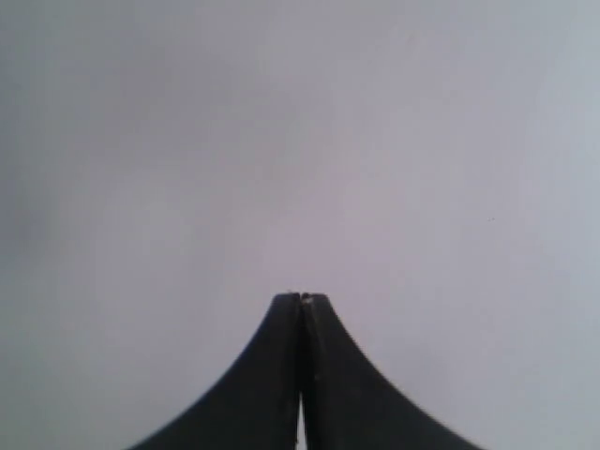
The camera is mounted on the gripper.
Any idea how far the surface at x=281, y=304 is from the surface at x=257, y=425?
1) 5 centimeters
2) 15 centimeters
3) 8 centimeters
1)

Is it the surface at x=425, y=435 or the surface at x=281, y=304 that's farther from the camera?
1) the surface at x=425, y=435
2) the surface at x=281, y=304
2)

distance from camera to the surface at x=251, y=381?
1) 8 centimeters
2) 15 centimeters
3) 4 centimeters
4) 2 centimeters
1)

